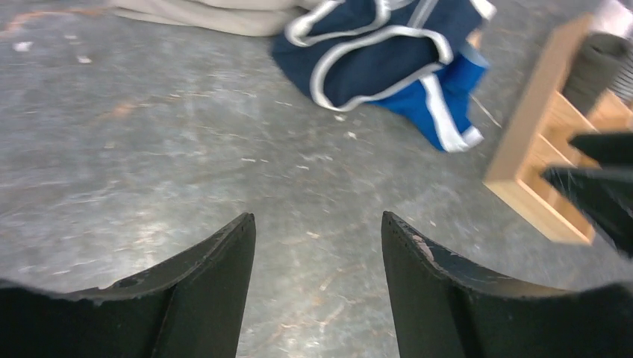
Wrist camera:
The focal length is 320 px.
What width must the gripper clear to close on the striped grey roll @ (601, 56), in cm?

6 centimeters

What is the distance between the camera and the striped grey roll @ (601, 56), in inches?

17 inches

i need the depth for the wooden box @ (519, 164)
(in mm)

417 millimeters

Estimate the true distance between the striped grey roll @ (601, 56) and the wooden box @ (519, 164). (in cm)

18 centimeters

